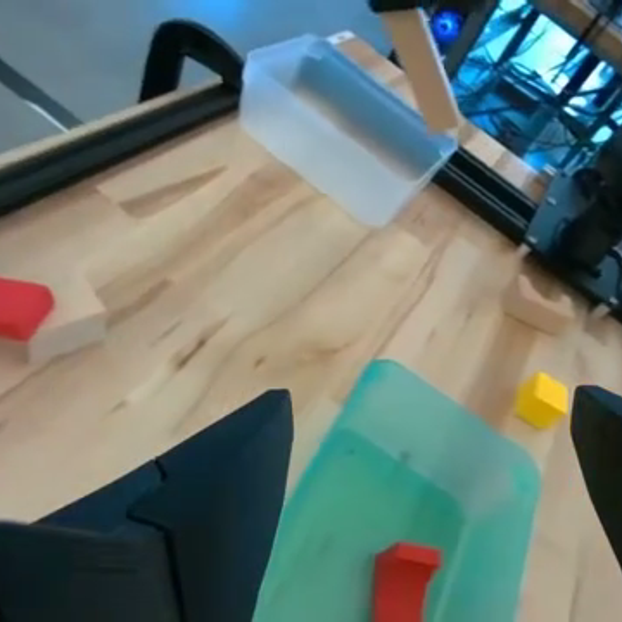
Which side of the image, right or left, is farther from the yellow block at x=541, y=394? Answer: left
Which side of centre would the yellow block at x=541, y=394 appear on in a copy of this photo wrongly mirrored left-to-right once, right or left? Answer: left
